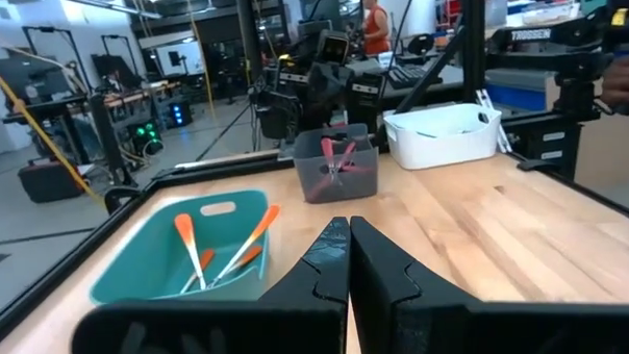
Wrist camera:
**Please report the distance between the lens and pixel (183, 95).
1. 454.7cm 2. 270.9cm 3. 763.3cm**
1

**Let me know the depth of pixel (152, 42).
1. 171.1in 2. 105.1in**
1

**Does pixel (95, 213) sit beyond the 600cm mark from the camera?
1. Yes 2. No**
2

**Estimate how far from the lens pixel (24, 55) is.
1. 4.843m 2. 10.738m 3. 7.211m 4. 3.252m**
4

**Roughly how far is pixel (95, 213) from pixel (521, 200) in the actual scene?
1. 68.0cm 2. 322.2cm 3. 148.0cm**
2

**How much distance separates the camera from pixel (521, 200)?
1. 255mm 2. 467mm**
2

